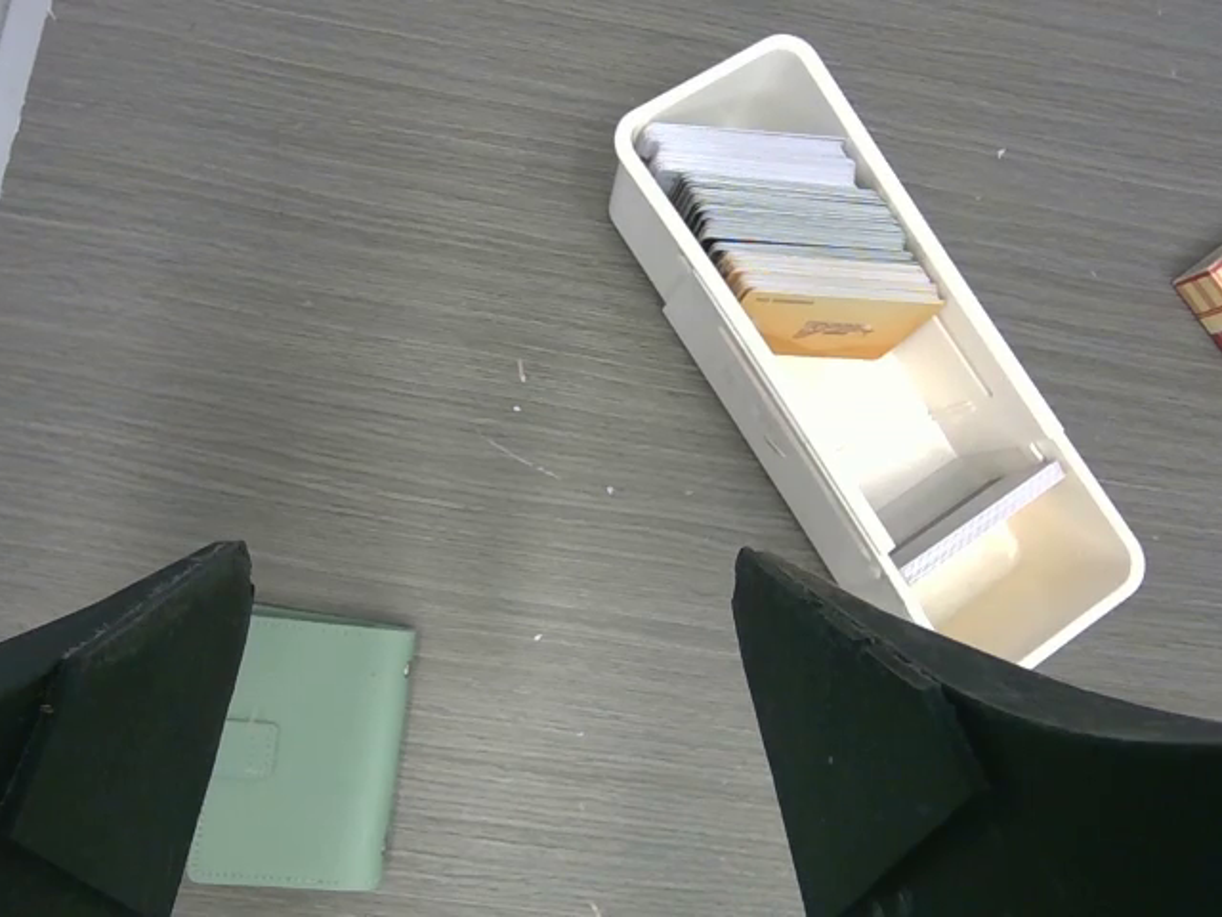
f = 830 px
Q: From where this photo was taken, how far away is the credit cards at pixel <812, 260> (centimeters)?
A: Roughly 33.2 centimeters
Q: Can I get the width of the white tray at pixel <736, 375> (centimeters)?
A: Roughly 10.8 centimeters
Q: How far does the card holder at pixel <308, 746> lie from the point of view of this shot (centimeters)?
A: Roughly 32.7 centimeters
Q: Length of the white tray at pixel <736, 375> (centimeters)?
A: Roughly 27.0 centimeters
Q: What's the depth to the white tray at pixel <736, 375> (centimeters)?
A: Roughly 35.0 centimeters
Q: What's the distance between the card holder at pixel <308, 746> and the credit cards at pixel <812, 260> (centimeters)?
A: Roughly 28.1 centimeters
